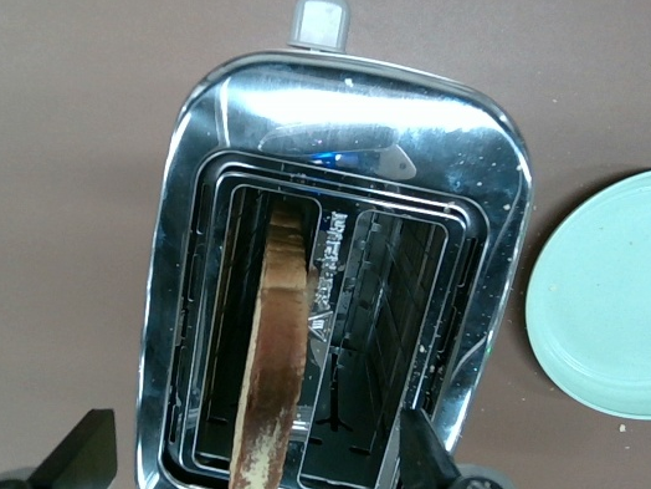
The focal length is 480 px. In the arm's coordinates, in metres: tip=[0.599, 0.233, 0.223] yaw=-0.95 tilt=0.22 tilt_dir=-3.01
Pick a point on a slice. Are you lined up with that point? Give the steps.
Slice: at (278, 337)
Going straight down, the gripper lands at: (260, 414)
Gap right in the picture ≈ 0.006 m
Gap up in the picture ≈ 0.024 m
Picture right, in the arm's axes = (cos(yaw), sin(yaw)) = (cos(-0.95), sin(-0.95)) = (0.582, -0.813)
Picture up, in the arm's axes = (-sin(yaw), cos(yaw)) = (0.813, 0.582)
Move = gap right × picture right + gap up × picture up = 0.006 × (0.582, -0.813) + 0.024 × (0.813, 0.582) = (0.023, 0.009) m
New position = tip + move = (0.599, 0.233) + (0.023, 0.009) = (0.622, 0.242) m
Length of the move = √(0.023² + 0.009²) = 0.025 m
Lined up (within 0.02 m)? 0.025 ≥ 0.02, so no
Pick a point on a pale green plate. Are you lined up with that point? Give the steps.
Pale green plate: at (604, 300)
Going straight down, the gripper lands at: (260, 414)
Gap right in the picture ≈ 0.234 m
Gap up in the picture ≈ -0.052 m, ignoring height (the point only appears above the landing spot because of the viewpoint)
Picture right, in the arm's axes = (cos(yaw), sin(yaw)) = (cos(-0.95), sin(-0.95)) = (0.582, -0.813)
Picture up, in the arm's axes = (-sin(yaw), cos(yaw)) = (0.813, 0.582)
Move = gap right × picture right + gap up × picture up = 0.234 × (0.582, -0.813) + (-0.052) × (0.813, 0.582) = (0.094, -0.221) m
New position = tip + move = (0.599, 0.233) + (0.094, -0.221) = (0.693, 0.012) m
Length of the move = √(0.094² + (-0.221)²) = 0.240 m
Lined up (within 0.02 m)? 0.240 ≥ 0.02, so no
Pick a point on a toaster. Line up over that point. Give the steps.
Toaster: at (400, 166)
Going straight down, the gripper lands at: (260, 414)
Gap right in the picture ≈ 0.050 m
Gap up in the picture ≈ 0.079 m
Picture right, in the arm's axes = (cos(yaw), sin(yaw)) = (cos(-0.95), sin(-0.95)) = (0.582, -0.813)
Picture up, in the arm's axes = (-sin(yaw), cos(yaw)) = (0.813, 0.582)
Move = gap right × picture right + gap up × picture up = 0.050 × (0.582, -0.813) + 0.079 × (0.813, 0.582) = (0.093, 0.005) m
New position = tip + move = (0.599, 0.233) + (0.093, 0.005) = (0.692, 0.238) m
Length of the move = √(0.093² + 0.005²) = 0.093 m
Lined up before moving (within 0.02 m)? 0.093 ≥ 0.02, so no
